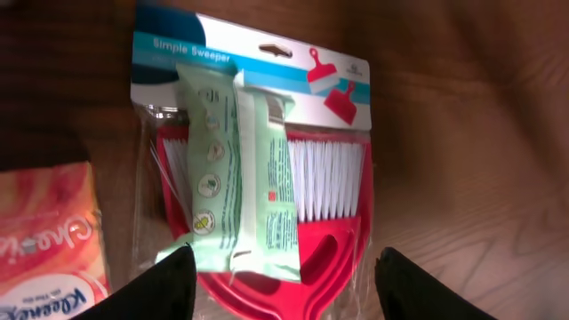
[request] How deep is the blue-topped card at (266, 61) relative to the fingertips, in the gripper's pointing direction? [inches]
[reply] That'd be 6.4 inches.
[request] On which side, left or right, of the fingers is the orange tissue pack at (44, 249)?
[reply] Should be left.
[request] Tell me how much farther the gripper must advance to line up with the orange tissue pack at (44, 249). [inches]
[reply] Looks like 1.3 inches.
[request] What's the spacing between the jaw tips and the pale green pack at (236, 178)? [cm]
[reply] It's 8.6 centimeters.
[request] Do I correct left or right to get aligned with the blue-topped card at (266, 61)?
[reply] The answer is left.
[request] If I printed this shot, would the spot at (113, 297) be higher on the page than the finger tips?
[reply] No.
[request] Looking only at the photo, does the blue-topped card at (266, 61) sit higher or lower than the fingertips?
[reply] The blue-topped card at (266, 61) is higher in the photo.
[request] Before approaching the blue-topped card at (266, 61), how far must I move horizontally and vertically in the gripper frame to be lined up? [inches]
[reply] Move 0.7 inches left and 1.6 inches up.
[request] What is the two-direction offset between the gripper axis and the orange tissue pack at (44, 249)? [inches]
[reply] Shift 4.5 inches left and 1.0 inches down.
